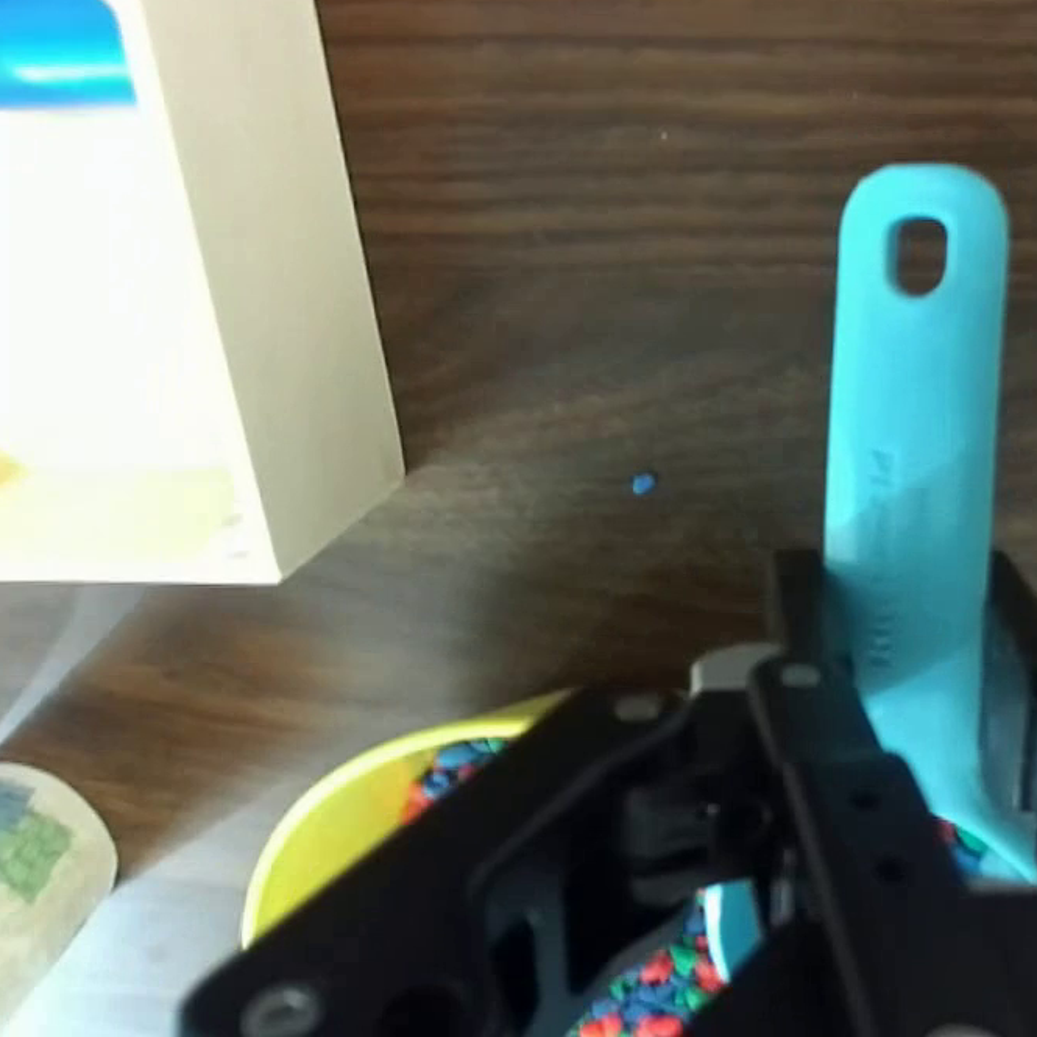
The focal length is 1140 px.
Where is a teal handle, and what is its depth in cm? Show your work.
Position in the image: (919, 414)
Endpoints: (824, 526), (991, 520)
Size in the image = sqrt((991 - 824)^2 + (526 - 520)^2) = 167 px
Real size: about 2.2 cm
Distance = focal length * real size / size in the image = 1140 * 2.2 / 167 = 15.0 cm
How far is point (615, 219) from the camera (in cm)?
25.8
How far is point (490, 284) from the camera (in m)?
0.271
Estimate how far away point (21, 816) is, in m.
0.350
